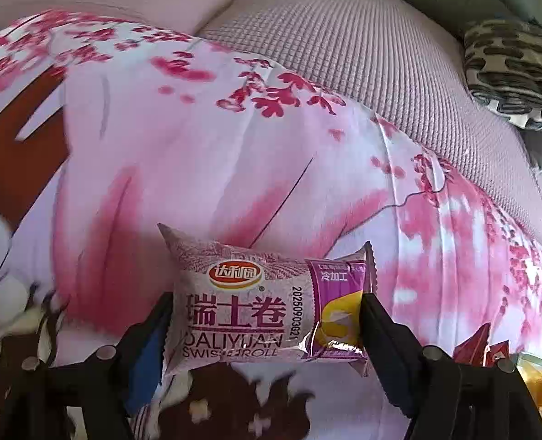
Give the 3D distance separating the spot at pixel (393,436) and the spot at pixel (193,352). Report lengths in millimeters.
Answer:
134
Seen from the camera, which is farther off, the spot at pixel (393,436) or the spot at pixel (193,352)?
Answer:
spot at pixel (393,436)
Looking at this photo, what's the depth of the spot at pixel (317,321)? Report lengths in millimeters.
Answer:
91
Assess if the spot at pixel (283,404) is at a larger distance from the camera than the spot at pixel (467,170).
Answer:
no
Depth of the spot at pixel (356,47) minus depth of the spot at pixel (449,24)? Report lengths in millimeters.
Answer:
-217
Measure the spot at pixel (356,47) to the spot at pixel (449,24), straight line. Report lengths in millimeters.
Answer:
518
